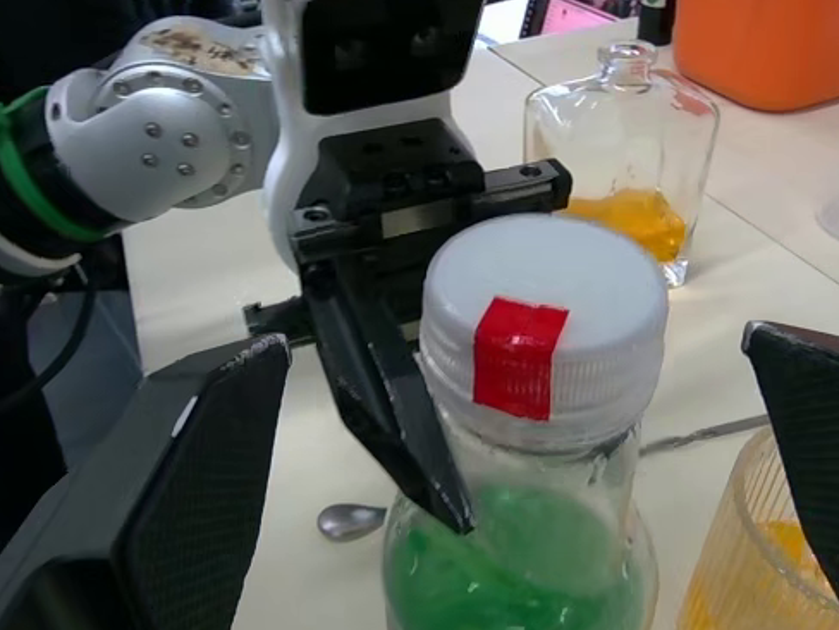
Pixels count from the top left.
[request] The white cap: how wide in centimeters? Number only.
[reply] 3
[request] Tell me the distance from the viewpoint to the green juice. Give it in centimeters. Number only.
[reply] 13
